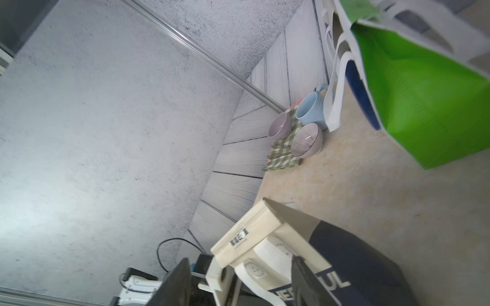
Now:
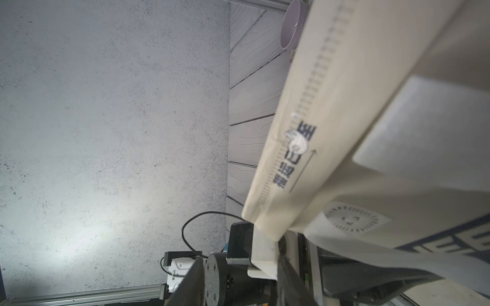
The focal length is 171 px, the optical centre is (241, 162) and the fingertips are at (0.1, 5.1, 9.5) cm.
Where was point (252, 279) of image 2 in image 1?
[199, 290]
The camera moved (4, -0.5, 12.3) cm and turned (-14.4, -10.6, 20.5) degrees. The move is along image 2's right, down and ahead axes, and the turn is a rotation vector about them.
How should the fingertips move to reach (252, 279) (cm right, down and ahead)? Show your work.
In image 1: (199, 290)
Lens distortion: small
Without the rotation = (199, 290) rotated by (14.4, 10.6, -20.5) degrees = (268, 233)
Parallax in y = 233 - 279 = -46 px
Pixels from centre = 233 - 162 = 71 px
Depth = (focal length · move down - pixels from centre · move ahead) / parallax = (171 · (-0.5) - 71 · 12.3) / (-46) = (-85.5 - 873.3) / (-46) = -958.8 / (-46) = 20.8 cm
Right of the camera ≈ 1.3 cm
Down from the camera ≈ 13.2 cm
From the fingertips = (right, down, depth) - fingertips = (1.3, 13.2, 20.8) - (0.1, 5.1, 9.5) = (1.2, 8.1, 11.3) cm
Between the fingers? no
